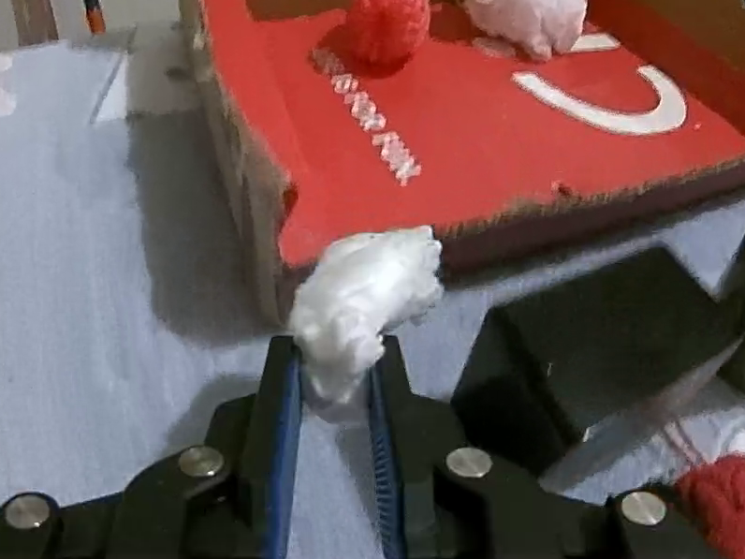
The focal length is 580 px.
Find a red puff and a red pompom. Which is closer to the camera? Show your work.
Red puff: at (728, 502), depth ≈ 12.4 cm
Red pompom: at (389, 4), depth ≈ 30.8 cm
Comparison: 12.4 < 30.8
Closer to the camera: red puff
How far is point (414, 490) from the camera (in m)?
0.074
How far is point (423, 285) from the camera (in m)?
0.121
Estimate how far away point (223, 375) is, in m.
0.185
